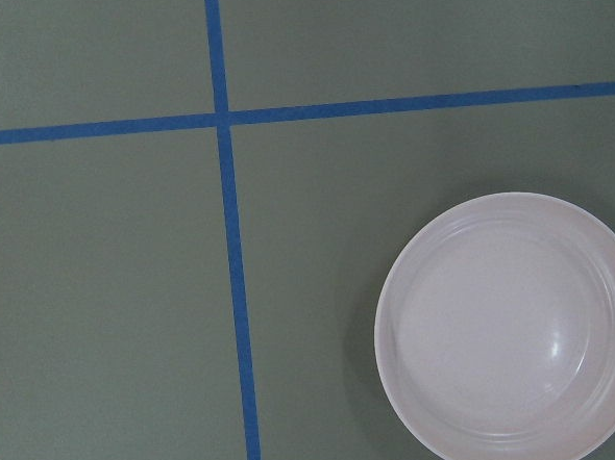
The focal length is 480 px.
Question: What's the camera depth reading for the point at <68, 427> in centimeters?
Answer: Approx. 35.1 centimeters

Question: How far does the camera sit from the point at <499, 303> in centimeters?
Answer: Approx. 36.1 centimeters

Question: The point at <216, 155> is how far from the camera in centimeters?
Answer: Approx. 35.5 centimeters

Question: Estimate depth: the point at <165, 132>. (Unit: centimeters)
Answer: Approx. 35.3 centimeters

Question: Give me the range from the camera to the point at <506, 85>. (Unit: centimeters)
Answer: Approx. 36.5 centimeters

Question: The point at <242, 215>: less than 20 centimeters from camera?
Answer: No

